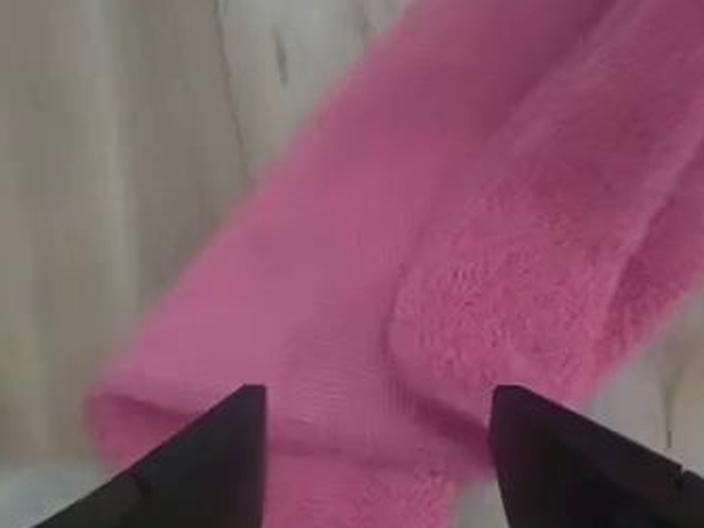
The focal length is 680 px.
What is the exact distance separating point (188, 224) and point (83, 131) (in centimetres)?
4.1

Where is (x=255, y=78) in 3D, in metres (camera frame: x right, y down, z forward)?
(-0.029, -0.054, 0.202)

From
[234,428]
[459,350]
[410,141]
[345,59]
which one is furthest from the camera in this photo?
[345,59]

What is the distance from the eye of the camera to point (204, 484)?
0.070m

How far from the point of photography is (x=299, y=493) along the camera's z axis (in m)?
0.163

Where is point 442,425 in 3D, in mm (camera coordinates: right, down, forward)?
(22, 39, 166)

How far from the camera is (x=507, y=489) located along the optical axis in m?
0.095

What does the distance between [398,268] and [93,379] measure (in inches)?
3.32

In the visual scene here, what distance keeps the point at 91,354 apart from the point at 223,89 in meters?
0.085

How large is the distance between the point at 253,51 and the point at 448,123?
0.209ft

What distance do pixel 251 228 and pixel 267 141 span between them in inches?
1.20

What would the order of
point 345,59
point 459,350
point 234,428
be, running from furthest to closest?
point 345,59, point 459,350, point 234,428

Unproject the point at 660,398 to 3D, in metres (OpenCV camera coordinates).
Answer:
(0.086, 0.038, 0.193)

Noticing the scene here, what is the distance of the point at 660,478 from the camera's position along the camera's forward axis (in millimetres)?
73

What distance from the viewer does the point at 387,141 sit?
0.187 meters

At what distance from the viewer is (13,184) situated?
0.605 feet

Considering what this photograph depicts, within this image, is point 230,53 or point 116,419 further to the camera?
point 230,53

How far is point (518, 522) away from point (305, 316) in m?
0.091

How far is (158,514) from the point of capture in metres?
0.062

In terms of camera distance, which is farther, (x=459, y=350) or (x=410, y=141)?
(x=410, y=141)

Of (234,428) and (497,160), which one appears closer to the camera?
(234,428)

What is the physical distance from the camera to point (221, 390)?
0.167 metres

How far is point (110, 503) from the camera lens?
0.212ft
